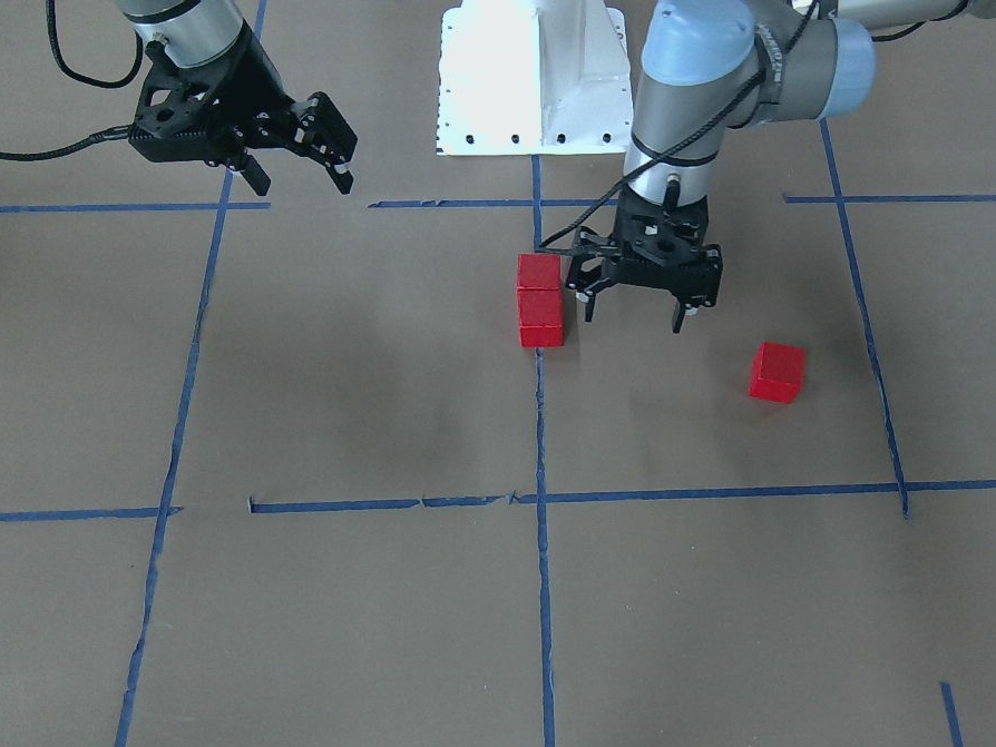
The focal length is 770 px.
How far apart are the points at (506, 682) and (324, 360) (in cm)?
41.9
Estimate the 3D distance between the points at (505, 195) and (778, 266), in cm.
36.6
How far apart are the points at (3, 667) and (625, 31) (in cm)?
81.7
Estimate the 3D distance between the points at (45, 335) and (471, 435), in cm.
51.1
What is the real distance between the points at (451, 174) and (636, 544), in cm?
54.4
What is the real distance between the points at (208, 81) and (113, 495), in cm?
46.0
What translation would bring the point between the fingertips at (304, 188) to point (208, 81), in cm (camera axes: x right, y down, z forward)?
-1.7, -4.0, -15.4
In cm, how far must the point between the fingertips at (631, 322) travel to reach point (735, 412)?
17.8
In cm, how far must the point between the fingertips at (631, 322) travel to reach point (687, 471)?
18.1
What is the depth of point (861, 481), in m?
0.858
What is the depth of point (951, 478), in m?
0.866
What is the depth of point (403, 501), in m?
0.828
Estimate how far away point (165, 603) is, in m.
0.776
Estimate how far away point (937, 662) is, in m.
0.781
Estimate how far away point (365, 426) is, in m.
0.861
